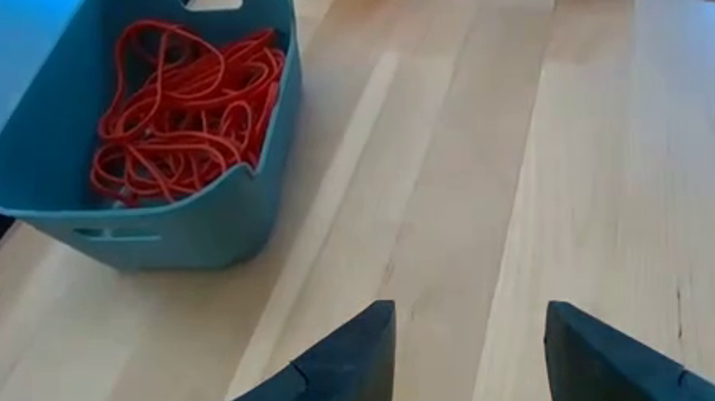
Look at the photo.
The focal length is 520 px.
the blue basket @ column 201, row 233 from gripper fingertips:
135 millimeters.
